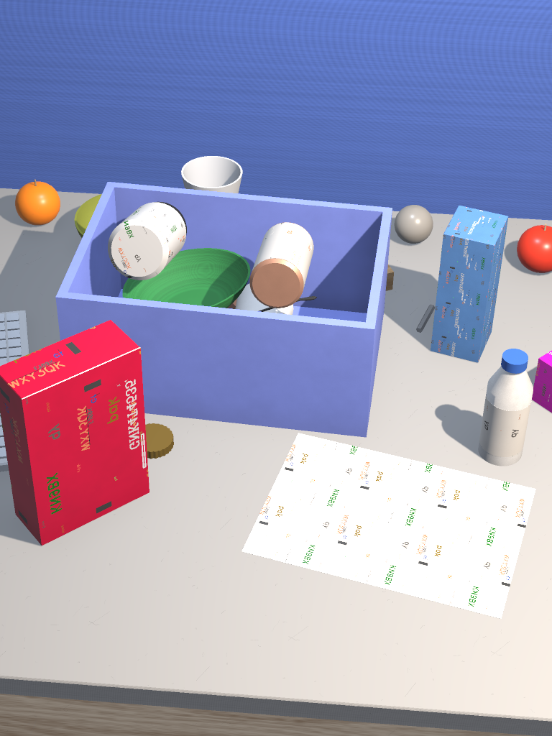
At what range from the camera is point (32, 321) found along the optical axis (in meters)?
1.871

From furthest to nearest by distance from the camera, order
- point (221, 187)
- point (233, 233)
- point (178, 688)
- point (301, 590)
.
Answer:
point (221, 187) > point (233, 233) > point (301, 590) > point (178, 688)

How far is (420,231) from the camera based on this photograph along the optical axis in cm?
199.3

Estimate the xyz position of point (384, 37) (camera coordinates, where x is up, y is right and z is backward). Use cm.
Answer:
(53.3, 17.5, -221.2)

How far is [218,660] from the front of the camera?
1433 mm

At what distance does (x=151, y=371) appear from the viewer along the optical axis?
5.526ft

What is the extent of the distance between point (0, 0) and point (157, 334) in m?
0.860

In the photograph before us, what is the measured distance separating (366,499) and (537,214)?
95.5cm

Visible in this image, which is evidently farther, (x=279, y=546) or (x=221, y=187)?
(x=221, y=187)

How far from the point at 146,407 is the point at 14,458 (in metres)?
0.252

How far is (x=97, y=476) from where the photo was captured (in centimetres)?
154.8

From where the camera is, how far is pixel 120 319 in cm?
163.9

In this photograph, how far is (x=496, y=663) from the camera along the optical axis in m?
1.436

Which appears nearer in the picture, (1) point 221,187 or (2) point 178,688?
(2) point 178,688

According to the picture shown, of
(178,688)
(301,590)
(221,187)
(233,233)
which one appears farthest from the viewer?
(221,187)

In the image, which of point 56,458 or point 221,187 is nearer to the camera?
point 56,458

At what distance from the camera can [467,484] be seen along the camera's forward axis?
1641 millimetres

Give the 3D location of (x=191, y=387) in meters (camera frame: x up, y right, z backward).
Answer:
(-0.023, -0.104, -1.691)

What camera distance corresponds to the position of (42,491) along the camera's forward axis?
1506mm

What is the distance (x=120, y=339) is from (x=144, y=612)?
0.295 metres

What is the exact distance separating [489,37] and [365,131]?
26.3cm

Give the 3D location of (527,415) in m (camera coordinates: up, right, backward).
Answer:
(-0.056, 0.299, -1.630)

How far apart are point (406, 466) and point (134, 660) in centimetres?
42.5
